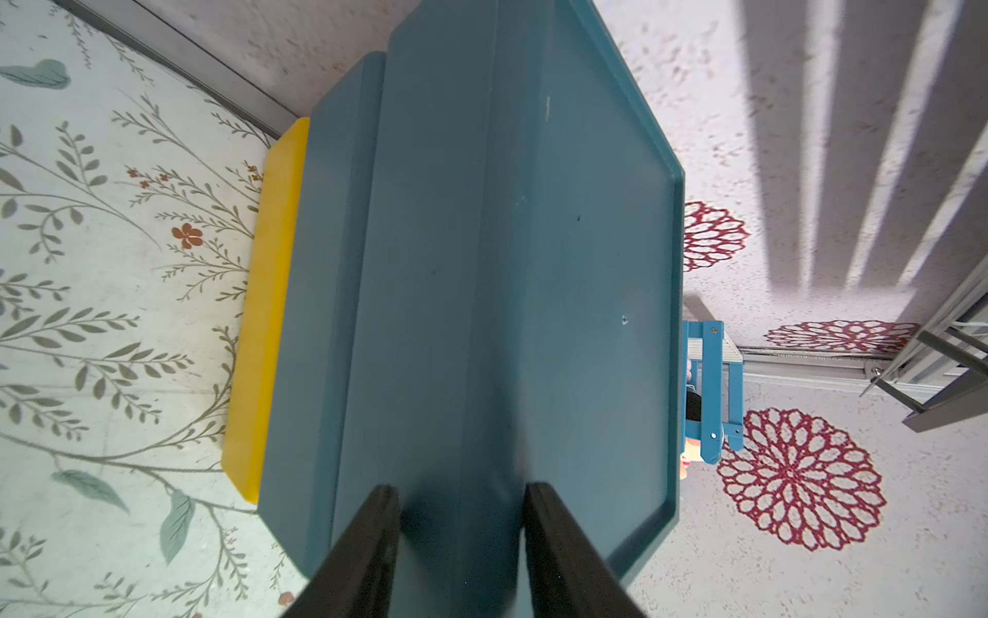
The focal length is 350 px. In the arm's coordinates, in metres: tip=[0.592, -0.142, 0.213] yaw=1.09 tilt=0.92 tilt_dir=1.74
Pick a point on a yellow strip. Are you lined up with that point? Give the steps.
Yellow strip: pixel (255, 367)
Spot straight below the gripper: (470, 501)
Offset right in the image ≈ -0.014 m
Offset up in the image ≈ 0.023 m
Image right, in the arm's axes = (cos(yaw), sin(yaw)) = (cos(1.09), sin(1.09)) = (0.462, 0.887)
Image up, in the arm's axes = (-sin(yaw), cos(yaw)) = (-0.887, 0.462)
Move = offset right × image right + offset up × image up = -0.014 × (0.462, 0.887) + 0.023 × (-0.887, 0.462) = (-0.027, -0.002) m
New position = tip + move = (0.592, -0.142) + (-0.027, -0.002) = (0.565, -0.144) m
Distance to move = √((-0.027)² + (-0.002)²) = 0.027 m
Lined up (within 0.02 m)? 0.027 ≥ 0.02, so no
